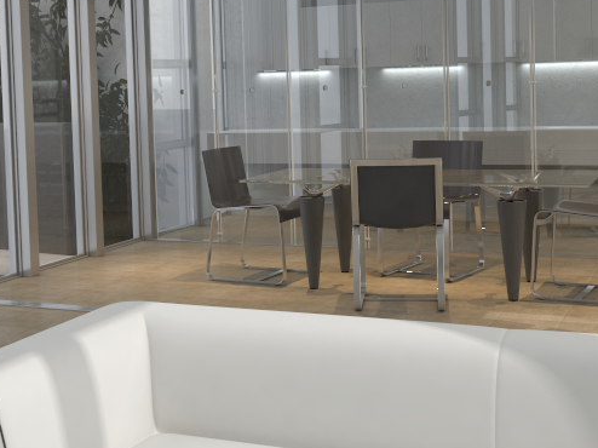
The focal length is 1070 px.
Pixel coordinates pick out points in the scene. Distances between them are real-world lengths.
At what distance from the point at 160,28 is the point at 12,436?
7040mm

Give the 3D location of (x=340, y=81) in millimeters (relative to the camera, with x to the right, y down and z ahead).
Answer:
(340, -1162, 8753)

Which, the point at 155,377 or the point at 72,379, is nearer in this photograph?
the point at 72,379

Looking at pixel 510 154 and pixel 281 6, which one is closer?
pixel 510 154

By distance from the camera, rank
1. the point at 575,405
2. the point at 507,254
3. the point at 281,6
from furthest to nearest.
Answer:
the point at 281,6 > the point at 507,254 > the point at 575,405

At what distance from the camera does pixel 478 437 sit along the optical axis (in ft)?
9.54

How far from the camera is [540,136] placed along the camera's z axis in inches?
324

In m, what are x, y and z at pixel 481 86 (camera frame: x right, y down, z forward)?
(1.40, -1.06, 8.36)

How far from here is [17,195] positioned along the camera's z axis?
25.8ft

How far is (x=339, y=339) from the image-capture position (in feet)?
10.1

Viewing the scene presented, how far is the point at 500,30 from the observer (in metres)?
8.23

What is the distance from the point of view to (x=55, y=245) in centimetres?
840

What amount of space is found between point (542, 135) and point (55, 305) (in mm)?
3850

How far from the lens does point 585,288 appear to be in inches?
279

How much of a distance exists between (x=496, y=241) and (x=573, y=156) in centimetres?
87

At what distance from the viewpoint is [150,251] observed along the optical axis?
9.01 m

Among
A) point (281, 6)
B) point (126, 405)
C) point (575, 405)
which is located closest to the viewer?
point (575, 405)

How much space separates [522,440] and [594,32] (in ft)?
18.8

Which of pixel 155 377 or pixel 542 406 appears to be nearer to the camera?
pixel 542 406

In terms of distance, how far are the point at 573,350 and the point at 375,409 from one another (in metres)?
0.55

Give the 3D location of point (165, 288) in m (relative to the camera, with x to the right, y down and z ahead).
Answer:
(-0.92, 0.44, 7.39)

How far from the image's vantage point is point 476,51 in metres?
8.34

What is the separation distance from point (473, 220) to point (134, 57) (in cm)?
329
